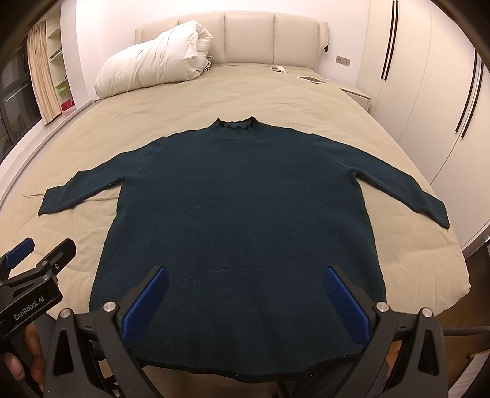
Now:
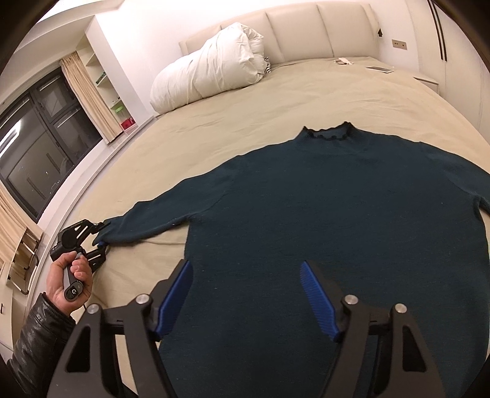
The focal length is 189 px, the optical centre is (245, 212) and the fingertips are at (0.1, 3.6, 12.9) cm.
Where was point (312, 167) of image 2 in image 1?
[215, 146]
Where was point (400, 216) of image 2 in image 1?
[275, 178]
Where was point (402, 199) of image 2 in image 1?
[279, 167]
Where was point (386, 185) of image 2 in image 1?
[269, 159]
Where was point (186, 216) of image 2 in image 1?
[120, 177]
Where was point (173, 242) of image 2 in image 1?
[109, 197]
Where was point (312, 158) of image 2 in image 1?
[216, 140]
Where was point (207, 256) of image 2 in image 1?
[134, 202]
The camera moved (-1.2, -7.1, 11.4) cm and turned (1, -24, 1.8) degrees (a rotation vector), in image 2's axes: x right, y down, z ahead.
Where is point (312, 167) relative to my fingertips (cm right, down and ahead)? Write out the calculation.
In image 1: (215, 146)
Lens distortion: too large to triangulate
Depth by eye ≈ 29.9 cm
Right of the camera ≈ 11.2 cm
Down from the camera ≈ -7.6 cm
From the fingertips = (right, down, depth) - fingertips = (11.2, -7.6, 29.9) - (0.1, 3.6, 12.9) = (11.1, -11.2, 17.0) cm
Between the fingers? no
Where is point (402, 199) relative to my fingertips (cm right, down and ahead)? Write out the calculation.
In image 1: (279, 167)
Lens distortion: noticeable, but triangulation still works here
With the camera's turn undone = (279, 167) rotated by (-1, 24, -1.8) degrees = (371, 160)
Parallax in y = 160 - 199 = -39 px
Pixels from centre = 160 - 212 = -52 px
Depth = (focal length · move down - pixels from centre · move ahead) / parallax = (189 · (-7.1) - (-52) · 11.4) / (-39) = (-1341.9 - (-592.8)) / (-39) = -749.1 / (-39) = 19.2 cm
Right of the camera ≈ 21.5 cm
Down from the camera ≈ -1.9 cm
From the fingertips = (right, down, depth) - fingertips = (21.5, -1.9, 19.2) - (0.1, 3.6, 12.9) = (21.4, -5.5, 6.3) cm
Between the fingers? no
